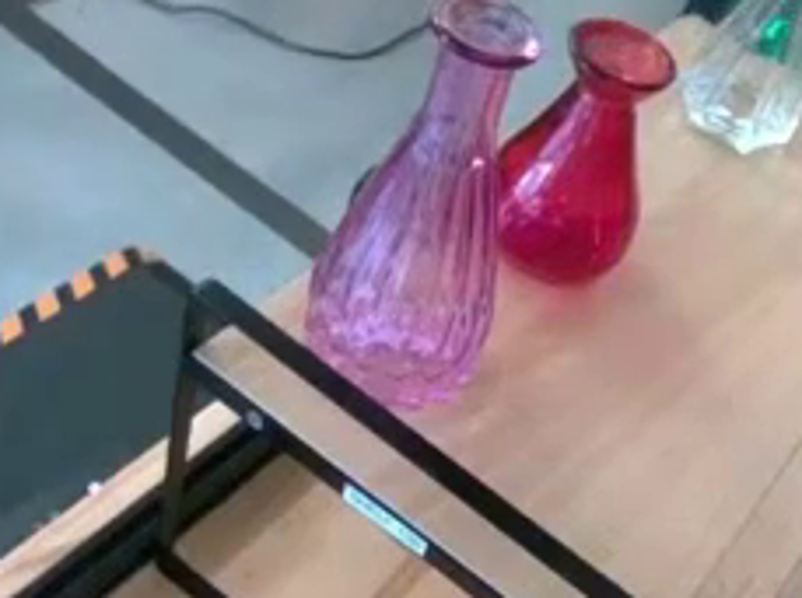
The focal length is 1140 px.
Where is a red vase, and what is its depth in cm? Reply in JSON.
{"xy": [569, 162], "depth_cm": 45.7}
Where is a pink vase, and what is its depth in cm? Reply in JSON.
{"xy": [404, 271], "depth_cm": 39.2}
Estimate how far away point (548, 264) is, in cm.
48.0
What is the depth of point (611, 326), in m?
0.487
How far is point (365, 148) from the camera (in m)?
2.061
